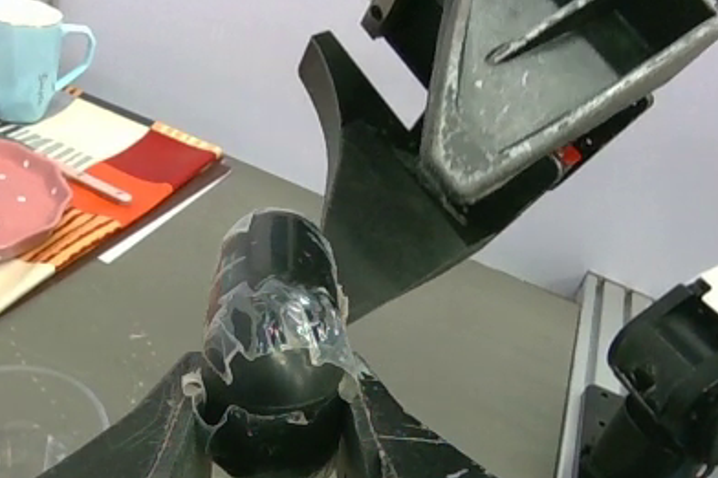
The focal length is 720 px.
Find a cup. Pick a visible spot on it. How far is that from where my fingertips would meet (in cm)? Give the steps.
Where the fingertips would meet: pixel (274, 371), depth ≈ 14.9 cm
Cup: pixel (22, 32), depth ≈ 68.7 cm
Ahead = object depth − fingertip depth = 68.7 − 14.9 = 53.8 cm
Right of the fingertips ≈ -23.9 cm
Down from the fingertips ≈ -25.8 cm
Straight-line distance = √(ahead² + right² + down²) = √(53.8² + (-23.9)² + (-25.8)²) = 64.3 cm
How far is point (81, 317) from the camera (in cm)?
53.2
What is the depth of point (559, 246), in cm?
77.7
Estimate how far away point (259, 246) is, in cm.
13.3
